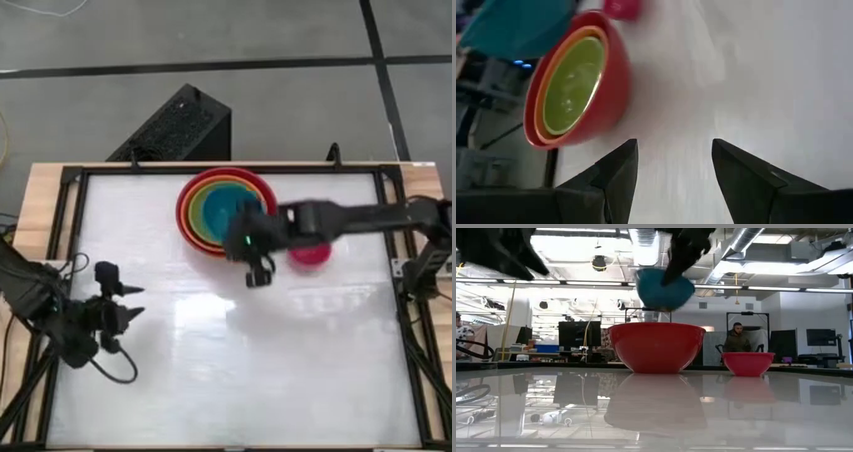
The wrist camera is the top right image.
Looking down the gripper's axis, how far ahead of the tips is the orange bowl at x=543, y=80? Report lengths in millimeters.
Roughly 267 millimeters ahead of the tips.
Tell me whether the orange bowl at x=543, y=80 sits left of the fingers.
Yes
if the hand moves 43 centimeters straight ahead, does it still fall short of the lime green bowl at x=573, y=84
No
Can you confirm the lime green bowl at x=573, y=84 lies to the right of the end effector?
No
